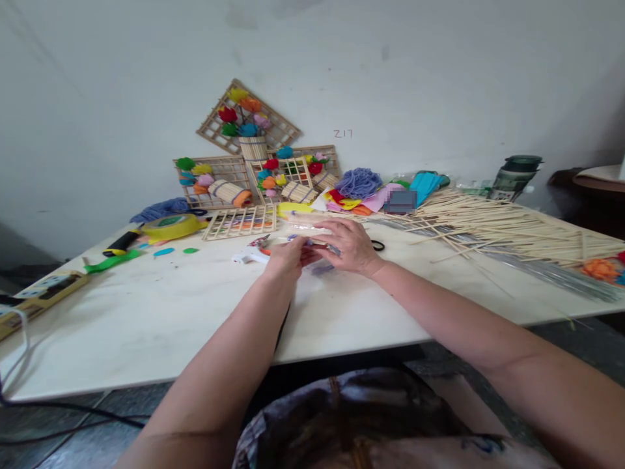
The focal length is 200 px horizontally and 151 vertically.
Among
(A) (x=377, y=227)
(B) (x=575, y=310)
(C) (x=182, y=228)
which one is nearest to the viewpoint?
(B) (x=575, y=310)

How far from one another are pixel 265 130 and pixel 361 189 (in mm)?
396

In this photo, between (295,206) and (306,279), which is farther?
(295,206)

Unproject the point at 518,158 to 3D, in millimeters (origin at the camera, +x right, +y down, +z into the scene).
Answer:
(540, -263, 480)

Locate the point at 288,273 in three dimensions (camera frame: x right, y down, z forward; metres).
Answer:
(-0.033, 0.075, 0.303)

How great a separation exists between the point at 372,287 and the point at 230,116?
68.4cm

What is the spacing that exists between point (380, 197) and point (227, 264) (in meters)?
0.498

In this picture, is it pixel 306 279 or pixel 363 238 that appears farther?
pixel 306 279

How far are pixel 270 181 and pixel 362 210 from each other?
0.972 ft

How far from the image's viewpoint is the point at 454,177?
691mm

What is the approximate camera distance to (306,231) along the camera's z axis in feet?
1.297

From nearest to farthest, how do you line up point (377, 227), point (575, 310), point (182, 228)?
1. point (575, 310)
2. point (377, 227)
3. point (182, 228)

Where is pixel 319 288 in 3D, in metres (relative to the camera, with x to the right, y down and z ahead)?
(0.014, 0.125, 0.354)

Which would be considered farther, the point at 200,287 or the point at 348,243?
the point at 200,287

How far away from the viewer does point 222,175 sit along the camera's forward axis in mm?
729

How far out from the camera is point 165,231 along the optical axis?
1.874 ft

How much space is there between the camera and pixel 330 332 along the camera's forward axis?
0.283m

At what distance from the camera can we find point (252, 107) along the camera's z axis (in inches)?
22.27

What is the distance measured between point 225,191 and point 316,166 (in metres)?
0.319

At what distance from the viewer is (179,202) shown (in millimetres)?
740

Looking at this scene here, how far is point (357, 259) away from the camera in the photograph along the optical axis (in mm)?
305

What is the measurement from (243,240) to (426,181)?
2.057 ft

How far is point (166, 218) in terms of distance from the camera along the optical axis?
63.1cm
